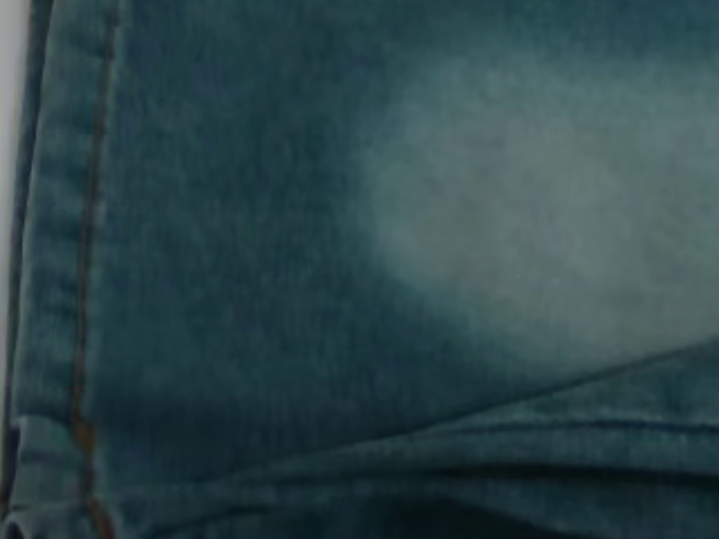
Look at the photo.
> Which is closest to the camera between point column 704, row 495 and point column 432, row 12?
Point column 704, row 495.
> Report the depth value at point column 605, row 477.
327 mm.
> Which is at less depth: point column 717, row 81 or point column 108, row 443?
Point column 108, row 443.
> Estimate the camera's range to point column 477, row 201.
361 mm.
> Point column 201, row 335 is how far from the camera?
329 mm.
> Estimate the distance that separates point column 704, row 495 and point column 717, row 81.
123 mm.
